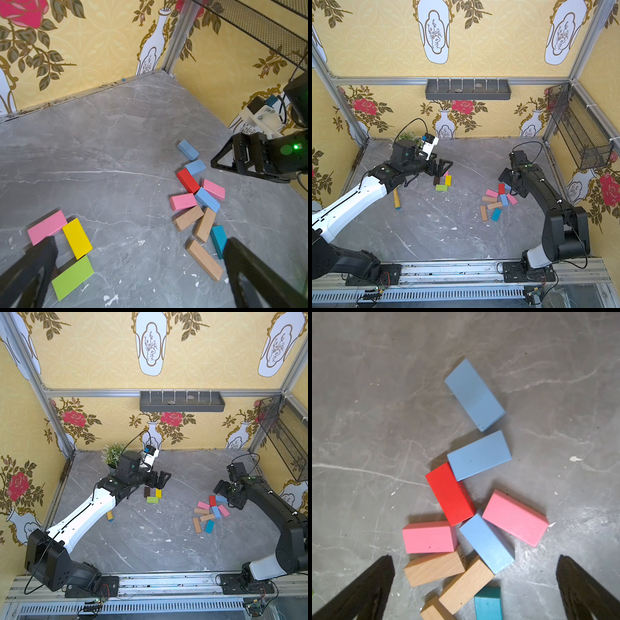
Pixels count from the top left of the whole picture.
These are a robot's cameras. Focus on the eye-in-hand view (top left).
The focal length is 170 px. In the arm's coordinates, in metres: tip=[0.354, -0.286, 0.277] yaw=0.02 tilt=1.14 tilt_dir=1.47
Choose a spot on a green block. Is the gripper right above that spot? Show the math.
Green block: pixel (72, 277)
Spot straight below the gripper: (97, 275)
Gap right in the picture ≈ -0.040 m
Gap up in the picture ≈ -0.004 m
Picture right, in the arm's axes = (cos(yaw), sin(yaw)) = (cos(0.02), sin(0.02)) = (1.000, 0.020)
Picture up, in the arm's axes = (-sin(yaw), cos(yaw)) = (-0.020, 1.000)
Move = gap right · picture right + gap up · picture up = -0.040 · (1.000, 0.020) + (-0.004) · (-0.020, 1.000) = (-0.040, -0.005) m
Goal = tip + move = (0.354, -0.286) + (-0.040, -0.005) = (0.314, -0.291) m
Distance to move = √((-0.040)² + (-0.005)²) = 0.040 m
Lined up (within 0.02 m)? 0.040 ≥ 0.02, so no
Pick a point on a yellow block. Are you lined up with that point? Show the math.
Yellow block: pixel (77, 238)
Spot straight below the gripper: (97, 275)
Gap right in the picture ≈ -0.044 m
Gap up in the picture ≈ 0.051 m
Picture right, in the arm's axes = (cos(yaw), sin(yaw)) = (cos(0.02), sin(0.02)) = (1.000, 0.020)
Picture up, in the arm's axes = (-sin(yaw), cos(yaw)) = (-0.020, 1.000)
Move = gap right · picture right + gap up · picture up = -0.044 · (1.000, 0.020) + 0.051 · (-0.020, 1.000) = (-0.045, 0.050) m
Goal = tip + move = (0.354, -0.286) + (-0.045, 0.050) = (0.309, -0.236) m
Distance to move = √((-0.045)² + 0.050²) = 0.067 m
Lined up (within 0.02 m)? 0.067 ≥ 0.02, so no
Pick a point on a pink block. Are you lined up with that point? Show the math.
Pink block: pixel (47, 227)
Spot straight below the gripper: (97, 275)
Gap right in the picture ≈ -0.098 m
Gap up in the picture ≈ 0.064 m
Picture right, in the arm's axes = (cos(yaw), sin(yaw)) = (cos(0.02), sin(0.02)) = (1.000, 0.020)
Picture up, in the arm's axes = (-sin(yaw), cos(yaw)) = (-0.020, 1.000)
Move = gap right · picture right + gap up · picture up = -0.098 · (1.000, 0.020) + 0.064 · (-0.020, 1.000) = (-0.099, 0.062) m
Goal = tip + move = (0.354, -0.286) + (-0.099, 0.062) = (0.255, -0.224) m
Distance to move = √((-0.099)² + 0.062²) = 0.117 m
Lined up (within 0.02 m)? 0.117 ≥ 0.02, so no
